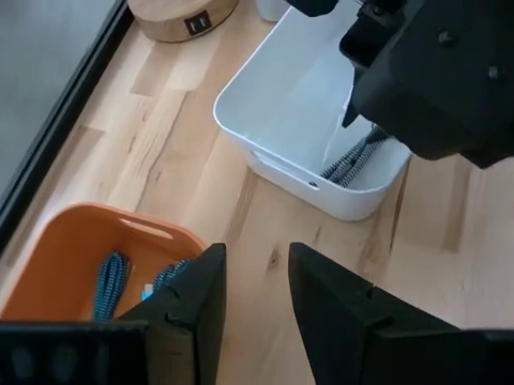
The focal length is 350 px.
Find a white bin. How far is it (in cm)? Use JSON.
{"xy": [281, 102], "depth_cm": 32.7}
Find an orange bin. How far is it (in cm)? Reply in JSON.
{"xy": [93, 230], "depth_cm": 28.8}
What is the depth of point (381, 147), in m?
0.291
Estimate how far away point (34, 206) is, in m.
0.378
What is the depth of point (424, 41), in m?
0.114
